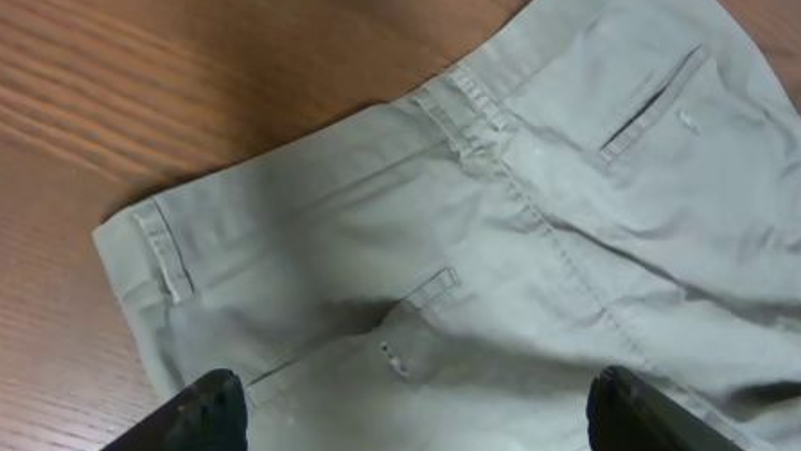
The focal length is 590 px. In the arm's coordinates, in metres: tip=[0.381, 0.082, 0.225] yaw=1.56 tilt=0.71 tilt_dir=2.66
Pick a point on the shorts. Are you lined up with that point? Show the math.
Shorts: at (572, 216)
Going straight down, the gripper lands at: (256, 322)
Offset right in the picture ≈ 0.194 m
Offset up in the picture ≈ 0.065 m
Picture right, in the arm's axes = (cos(yaw), sin(yaw)) = (cos(1.56), sin(1.56)) = (0.011, 1.000)
Picture up, in the arm's axes = (-sin(yaw), cos(yaw)) = (-1.000, 0.011)
Move = offset right * picture right + offset up * picture up = 0.194 * (0.011, 1.000) + 0.065 * (-1.000, 0.011) = (-0.063, 0.195) m
Goal = tip + move = (0.381, 0.082) + (-0.063, 0.195) = (0.318, 0.277) m
Distance to move = sqrt((-0.063)^2 + 0.195^2) = 0.205 m
Lined up (within 0.02 m)? 0.205 >= 0.02, so no
